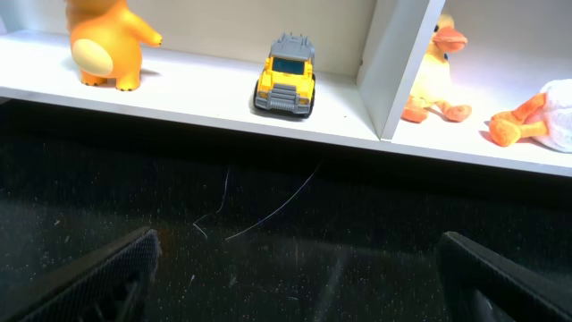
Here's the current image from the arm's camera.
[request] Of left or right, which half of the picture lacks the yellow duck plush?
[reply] left
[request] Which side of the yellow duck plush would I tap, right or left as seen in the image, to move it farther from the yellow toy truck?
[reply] left
